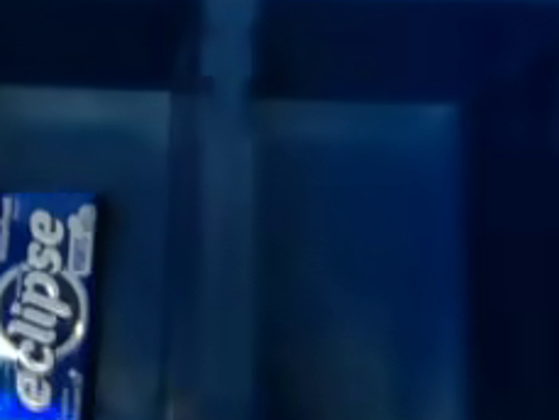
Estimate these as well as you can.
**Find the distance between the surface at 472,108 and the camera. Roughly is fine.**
30 centimetres

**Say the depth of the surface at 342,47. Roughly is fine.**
26 centimetres

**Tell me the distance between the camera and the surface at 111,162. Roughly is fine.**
28 centimetres

